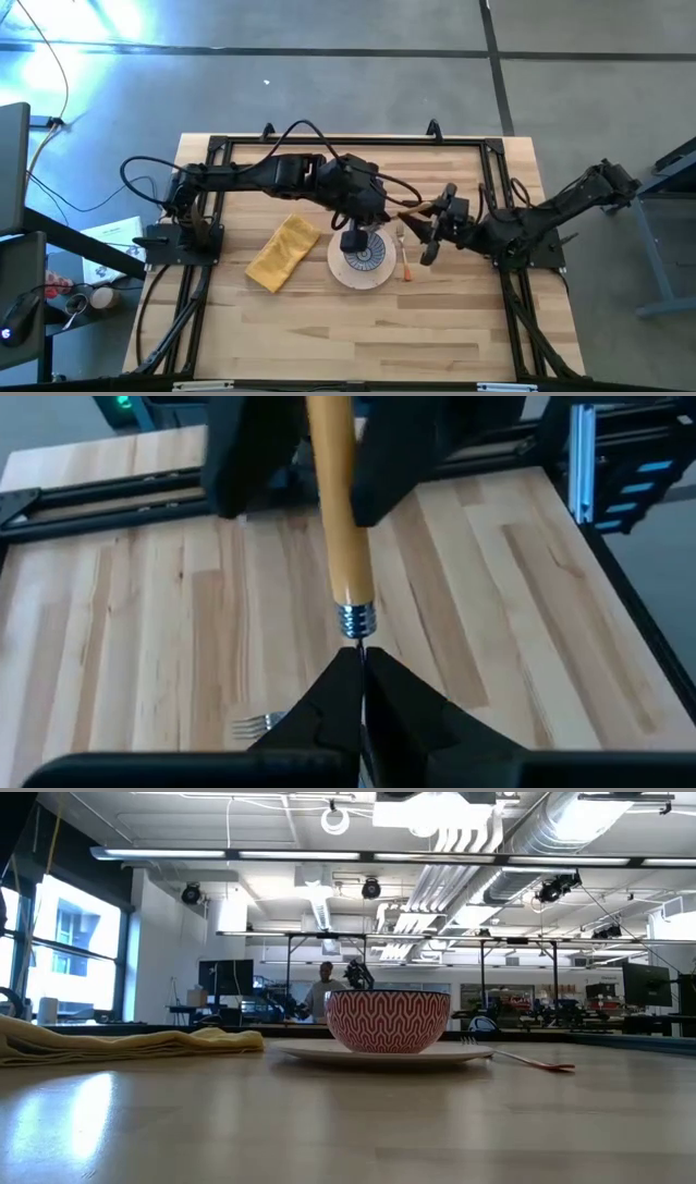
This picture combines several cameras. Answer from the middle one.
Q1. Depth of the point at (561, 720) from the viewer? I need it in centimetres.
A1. The point at (561, 720) sits about 40.8 centimetres away.

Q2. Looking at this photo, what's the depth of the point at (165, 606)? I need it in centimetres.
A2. Its depth is about 47.8 centimetres.

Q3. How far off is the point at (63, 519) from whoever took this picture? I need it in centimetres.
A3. The camera is 53.1 centimetres from the point at (63, 519).

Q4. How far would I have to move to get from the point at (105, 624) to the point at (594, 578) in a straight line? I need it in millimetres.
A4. That's roughly 574 millimetres.

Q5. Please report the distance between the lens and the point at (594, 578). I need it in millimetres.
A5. The camera is 493 millimetres from the point at (594, 578).

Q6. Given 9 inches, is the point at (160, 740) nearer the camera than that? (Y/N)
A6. N

